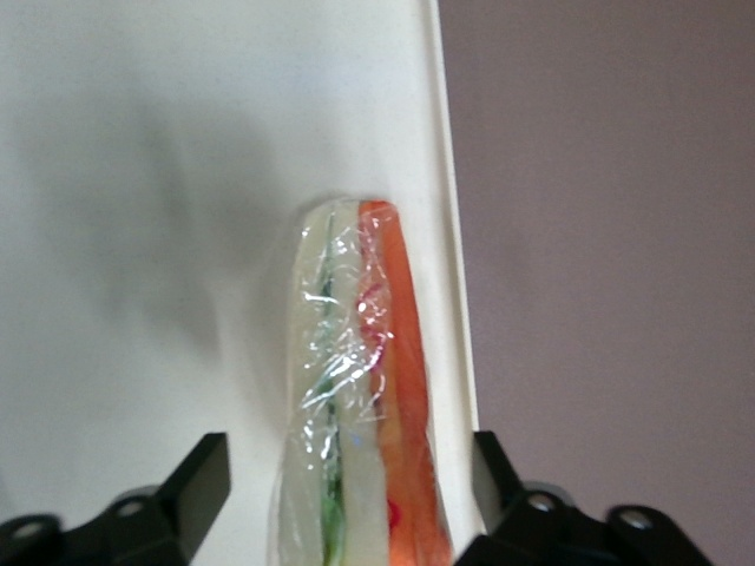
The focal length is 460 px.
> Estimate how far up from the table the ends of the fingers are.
6.9 centimeters
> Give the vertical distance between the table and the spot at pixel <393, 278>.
3.8 centimeters
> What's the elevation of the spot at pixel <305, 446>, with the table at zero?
6.7 centimeters
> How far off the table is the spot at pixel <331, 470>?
7.2 centimeters
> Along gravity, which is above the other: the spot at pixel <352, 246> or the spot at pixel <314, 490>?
the spot at pixel <314, 490>
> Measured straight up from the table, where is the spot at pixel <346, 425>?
6.7 centimeters
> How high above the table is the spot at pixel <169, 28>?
0.0 centimeters
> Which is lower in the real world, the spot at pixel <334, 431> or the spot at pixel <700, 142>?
the spot at pixel <700, 142>
